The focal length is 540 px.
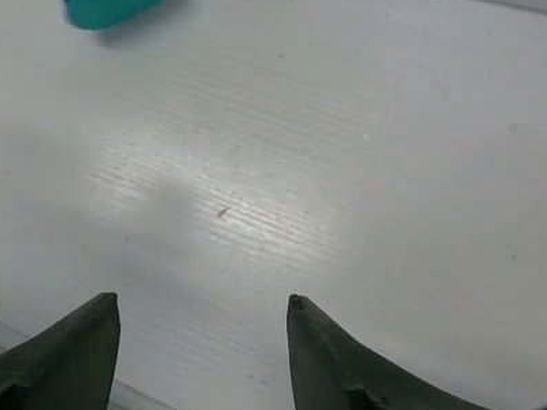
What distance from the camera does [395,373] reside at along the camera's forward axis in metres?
0.092

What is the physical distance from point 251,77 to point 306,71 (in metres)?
0.030

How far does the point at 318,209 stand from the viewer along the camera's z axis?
0.933ft

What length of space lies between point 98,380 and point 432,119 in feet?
0.713

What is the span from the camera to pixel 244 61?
0.307 metres

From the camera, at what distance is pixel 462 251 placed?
0.268 meters

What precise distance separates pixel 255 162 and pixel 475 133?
4.36 inches

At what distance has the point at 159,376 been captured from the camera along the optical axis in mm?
283

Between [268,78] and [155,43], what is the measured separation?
0.073 m

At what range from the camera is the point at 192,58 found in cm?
31.3

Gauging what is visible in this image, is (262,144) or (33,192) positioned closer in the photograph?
(262,144)

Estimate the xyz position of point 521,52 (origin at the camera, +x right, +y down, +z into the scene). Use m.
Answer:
(0.121, -0.074, 0.281)

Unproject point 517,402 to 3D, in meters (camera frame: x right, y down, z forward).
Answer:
(0.112, 0.091, 0.252)

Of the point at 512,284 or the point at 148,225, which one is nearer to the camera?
the point at 512,284

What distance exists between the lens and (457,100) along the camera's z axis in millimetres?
282

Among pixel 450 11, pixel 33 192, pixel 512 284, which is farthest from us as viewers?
pixel 33 192

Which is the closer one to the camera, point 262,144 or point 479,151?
point 479,151

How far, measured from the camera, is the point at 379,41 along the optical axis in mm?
295

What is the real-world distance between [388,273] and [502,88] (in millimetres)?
107

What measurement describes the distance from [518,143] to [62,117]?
0.253 metres

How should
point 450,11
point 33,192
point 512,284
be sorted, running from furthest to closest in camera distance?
point 33,192 → point 450,11 → point 512,284

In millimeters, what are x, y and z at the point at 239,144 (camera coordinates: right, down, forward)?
(-19, -33, 298)

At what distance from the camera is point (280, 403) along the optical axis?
0.885 ft
